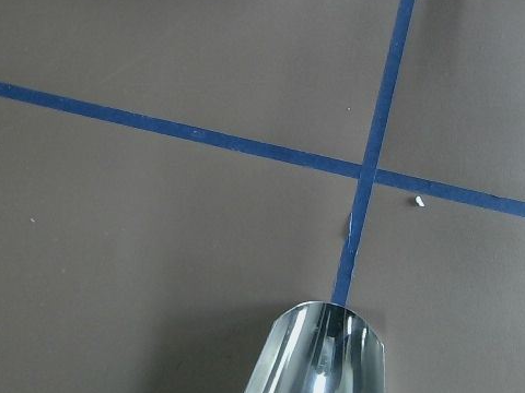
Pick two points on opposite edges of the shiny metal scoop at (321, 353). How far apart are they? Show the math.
Physical size ≈ 7.7 cm
Endpoints: (261, 353), (383, 353)
Apparent size = 383 - 261 = 122 px
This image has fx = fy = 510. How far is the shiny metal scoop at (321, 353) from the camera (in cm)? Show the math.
Distance from the camera = focal length × physical size / apparent size = 510 × 7.7 / 122 = 32.2 cm
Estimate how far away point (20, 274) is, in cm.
34.0
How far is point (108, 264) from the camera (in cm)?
34.0
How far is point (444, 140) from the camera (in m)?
0.349
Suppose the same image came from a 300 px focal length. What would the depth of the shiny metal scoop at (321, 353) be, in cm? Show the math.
Distance from the camera = focal length × physical size / apparent size = 300 × 7.7 / 122 = 18.9 cm
